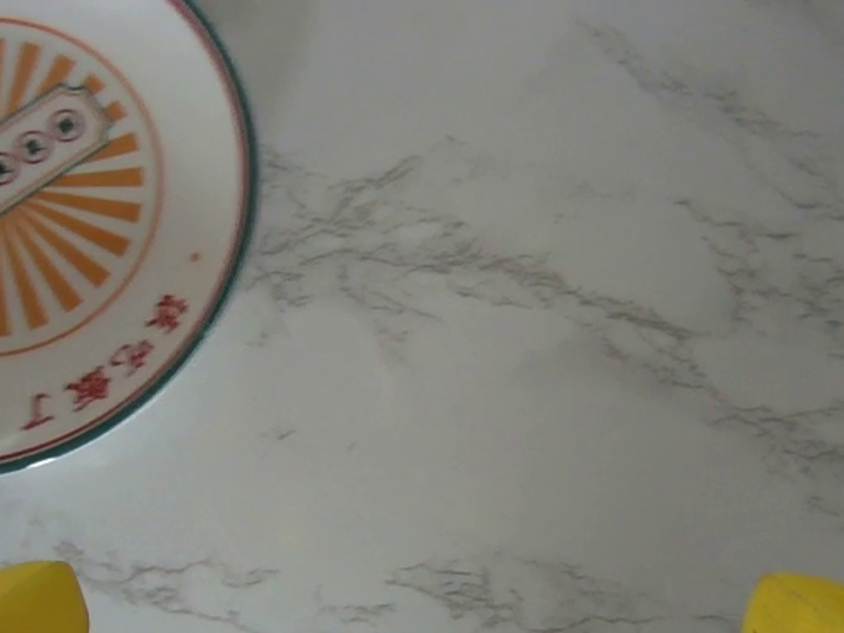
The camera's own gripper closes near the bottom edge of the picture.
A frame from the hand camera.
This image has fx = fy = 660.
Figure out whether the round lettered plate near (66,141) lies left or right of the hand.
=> The round lettered plate near (66,141)? left.
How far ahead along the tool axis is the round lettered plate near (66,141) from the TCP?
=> About 0.183 meters.
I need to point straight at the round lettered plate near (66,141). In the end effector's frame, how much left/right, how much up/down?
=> The gripper should go 0.130 meters to the left and 0.037 meters up.
